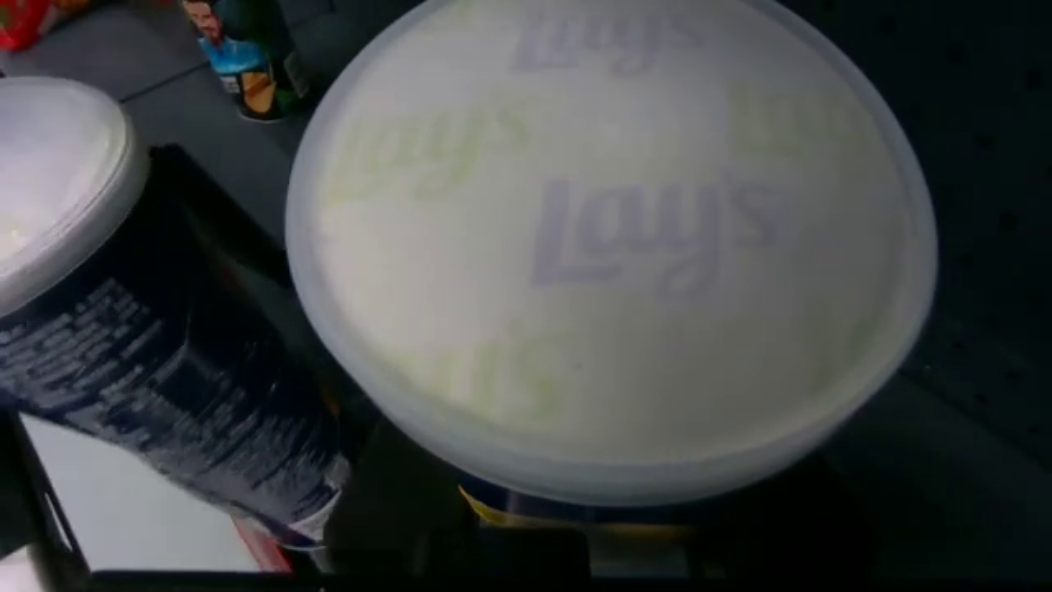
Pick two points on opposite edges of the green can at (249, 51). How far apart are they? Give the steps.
Physical size ~ 6.2 cm
Opposite edges: (212, 68), (289, 33)
Size in pixels = sqrt((289 - 212)**2 + (68 - 33)**2) = 85 px
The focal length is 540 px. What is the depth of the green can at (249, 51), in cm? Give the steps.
Depth = focal length * physical size / size in pixels = 540 * 6.2 / 85 = 39.4 cm
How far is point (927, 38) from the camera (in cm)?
19.8
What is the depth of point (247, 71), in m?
0.40
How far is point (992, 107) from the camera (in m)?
0.20
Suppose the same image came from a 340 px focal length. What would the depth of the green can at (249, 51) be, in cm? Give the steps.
Depth = focal length * physical size / size in pixels = 340 * 6.2 / 85 = 24.8 cm
